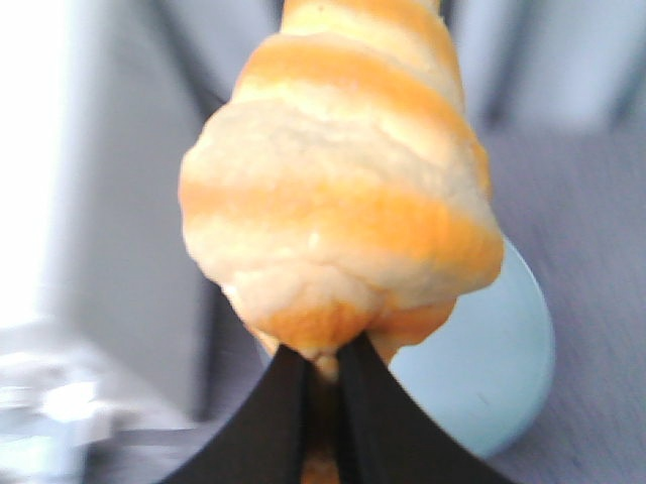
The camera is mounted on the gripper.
* **more distant of the surface at (89, 188) / the surface at (566, 449):** the surface at (566, 449)
* **camera-to-surface at (223, 234) distance:** 10.8 centimetres
* **depth separation the surface at (518, 459) to the surface at (244, 327):** 5.0 centimetres
* **sensor-to-surface at (561, 65) distance:** 42.8 centimetres
* **camera depth of the surface at (125, 213):** 22.8 centimetres
